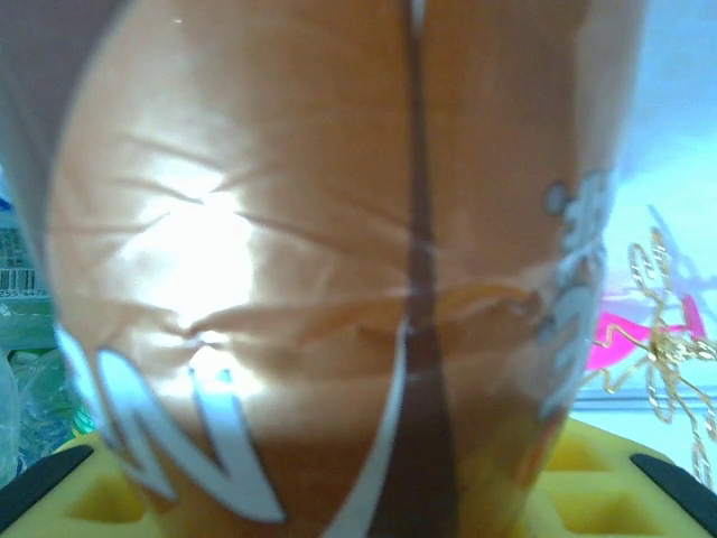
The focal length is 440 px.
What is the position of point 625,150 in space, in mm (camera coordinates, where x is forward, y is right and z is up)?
(411, 254, 110)

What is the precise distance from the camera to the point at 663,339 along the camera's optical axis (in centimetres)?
43.5

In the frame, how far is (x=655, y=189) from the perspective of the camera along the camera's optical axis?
0.436 m

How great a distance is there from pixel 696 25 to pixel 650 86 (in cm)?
5.0

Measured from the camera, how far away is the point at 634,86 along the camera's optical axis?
361mm

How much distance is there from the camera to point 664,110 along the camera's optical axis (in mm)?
371

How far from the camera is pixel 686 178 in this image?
416mm

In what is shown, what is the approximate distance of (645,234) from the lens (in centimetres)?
48.5

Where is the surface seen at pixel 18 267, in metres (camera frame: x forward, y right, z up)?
(0.154, -0.120, 0.000)

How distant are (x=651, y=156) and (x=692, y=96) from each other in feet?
0.207

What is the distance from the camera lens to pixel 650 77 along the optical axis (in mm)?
353

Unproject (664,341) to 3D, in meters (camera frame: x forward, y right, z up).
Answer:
(0.434, 0.308, -0.074)

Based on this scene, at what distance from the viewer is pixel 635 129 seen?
0.391 meters

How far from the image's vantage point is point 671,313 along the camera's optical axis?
20.22 inches

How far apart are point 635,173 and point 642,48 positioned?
12.9cm
